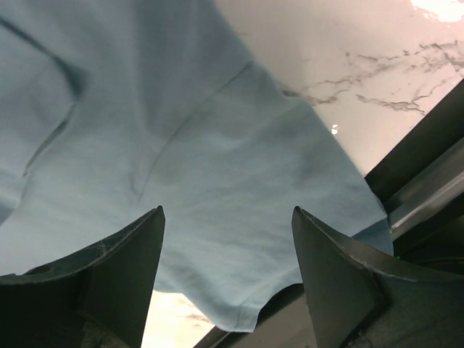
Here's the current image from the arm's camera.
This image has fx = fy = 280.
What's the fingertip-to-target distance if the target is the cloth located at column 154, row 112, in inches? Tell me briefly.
About 2.5 inches from the cloth located at column 154, row 112.

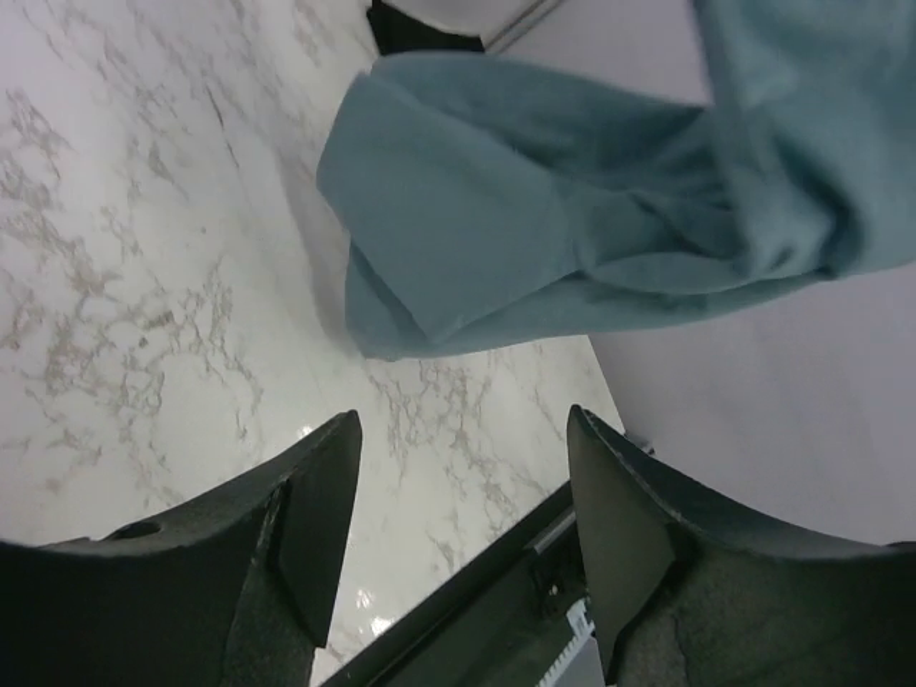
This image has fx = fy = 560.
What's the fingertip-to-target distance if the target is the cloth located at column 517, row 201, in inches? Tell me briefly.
About 10.0 inches from the cloth located at column 517, row 201.

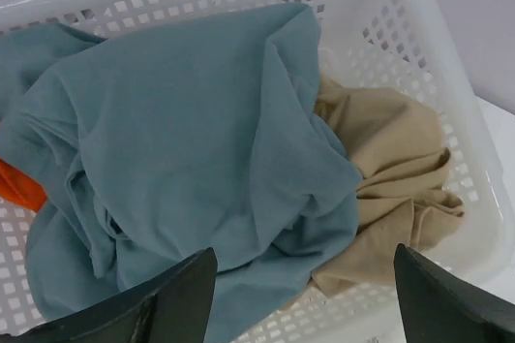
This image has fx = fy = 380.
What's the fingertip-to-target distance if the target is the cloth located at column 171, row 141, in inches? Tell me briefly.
About 4.7 inches from the cloth located at column 171, row 141.

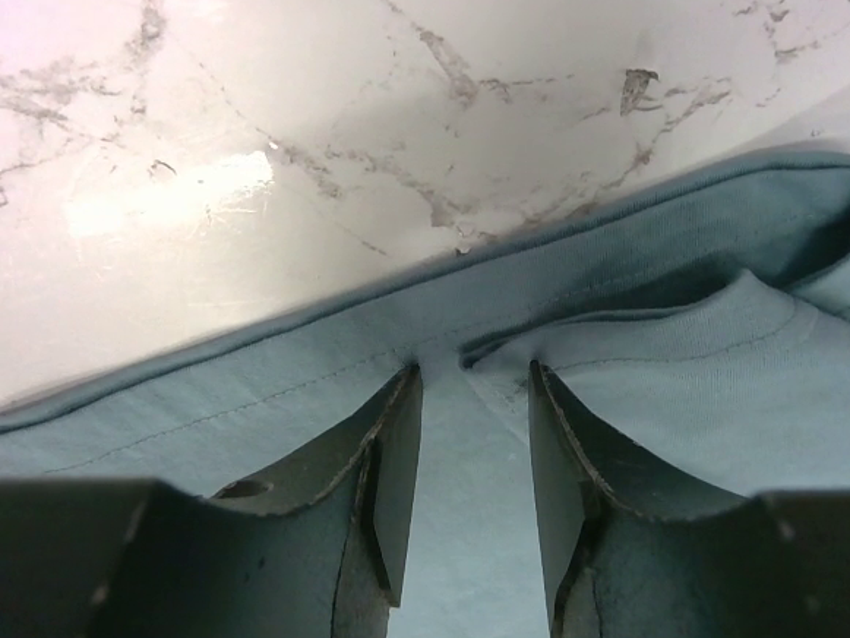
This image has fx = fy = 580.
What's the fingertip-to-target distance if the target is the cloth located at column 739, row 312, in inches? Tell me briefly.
About 2.6 inches from the cloth.

